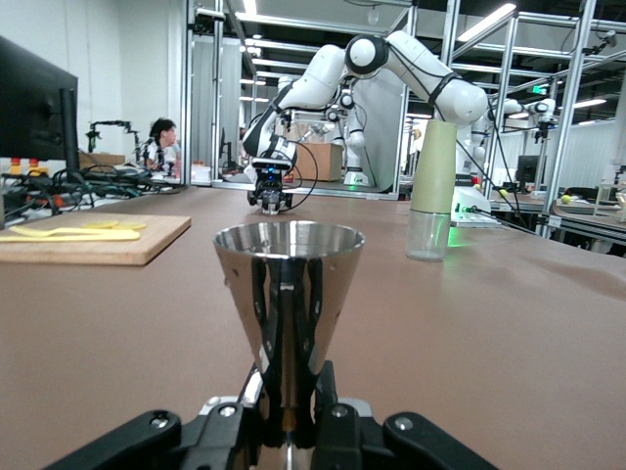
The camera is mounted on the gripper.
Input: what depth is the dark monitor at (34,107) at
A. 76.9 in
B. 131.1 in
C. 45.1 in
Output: C.
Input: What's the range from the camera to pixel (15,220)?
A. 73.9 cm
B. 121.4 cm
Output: A.
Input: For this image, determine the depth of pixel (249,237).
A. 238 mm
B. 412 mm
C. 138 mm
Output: C.
